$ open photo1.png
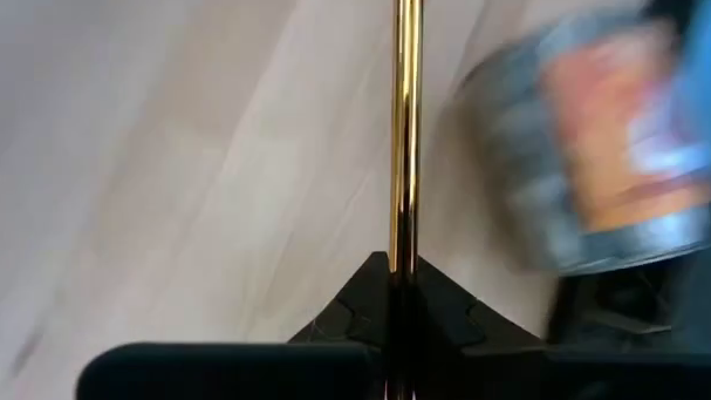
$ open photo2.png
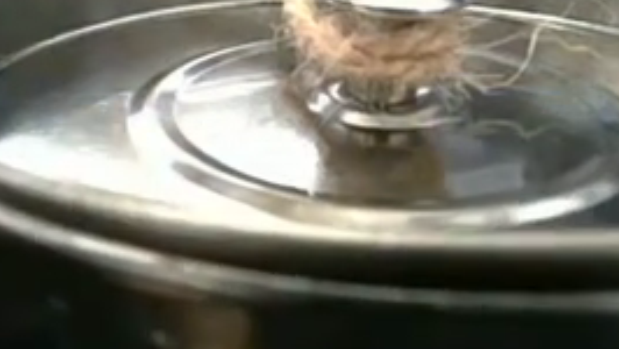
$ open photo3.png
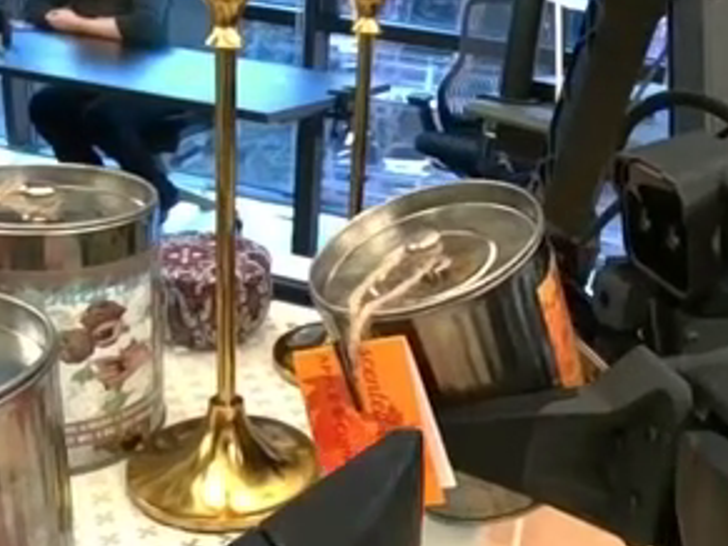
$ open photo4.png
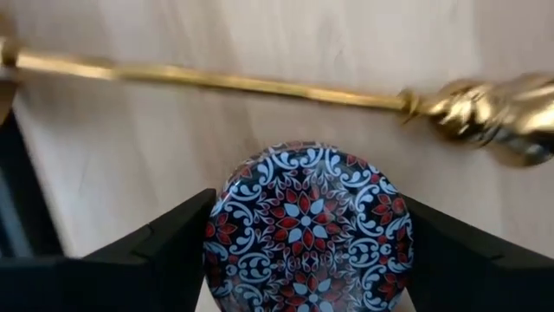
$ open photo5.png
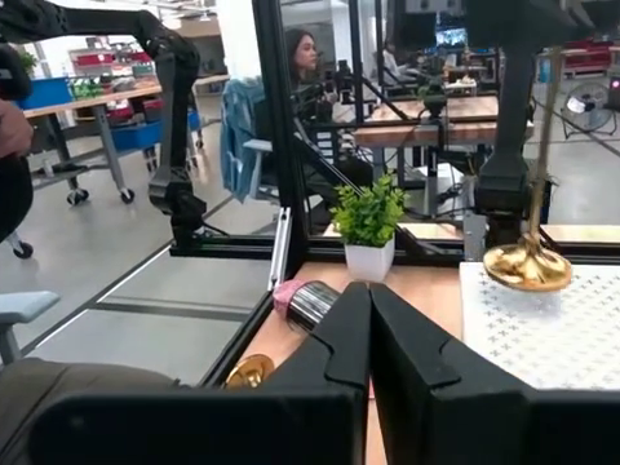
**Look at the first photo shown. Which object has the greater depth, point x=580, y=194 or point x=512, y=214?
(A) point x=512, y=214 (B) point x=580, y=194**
A

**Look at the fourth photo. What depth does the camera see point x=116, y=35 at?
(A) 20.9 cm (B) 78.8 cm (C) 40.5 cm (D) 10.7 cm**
D

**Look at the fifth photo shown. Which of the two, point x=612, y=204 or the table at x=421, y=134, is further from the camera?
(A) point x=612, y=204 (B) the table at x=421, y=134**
A

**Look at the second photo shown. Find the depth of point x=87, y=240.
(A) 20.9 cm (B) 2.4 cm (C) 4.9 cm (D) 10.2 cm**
C

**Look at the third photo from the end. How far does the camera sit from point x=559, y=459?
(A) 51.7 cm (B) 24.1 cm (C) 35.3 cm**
B

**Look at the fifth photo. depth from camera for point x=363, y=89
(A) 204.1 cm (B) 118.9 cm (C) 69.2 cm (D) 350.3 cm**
A

